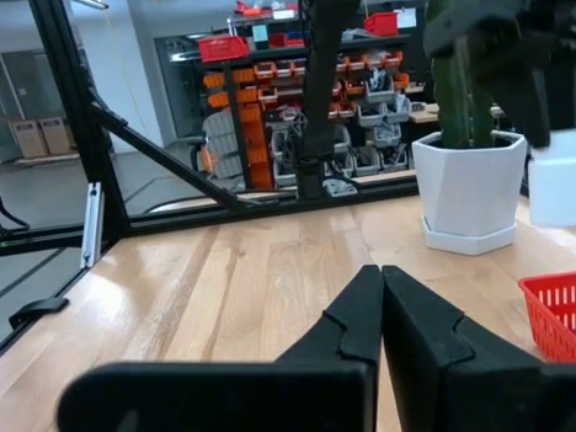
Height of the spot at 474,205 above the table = 2.7 in
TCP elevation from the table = 7.8 in
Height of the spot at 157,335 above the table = 0.0 in
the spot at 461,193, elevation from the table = 3.4 in
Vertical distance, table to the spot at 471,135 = 5.9 in
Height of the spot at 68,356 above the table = 0.0 in
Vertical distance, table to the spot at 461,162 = 5.0 in
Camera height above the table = 10.1 in
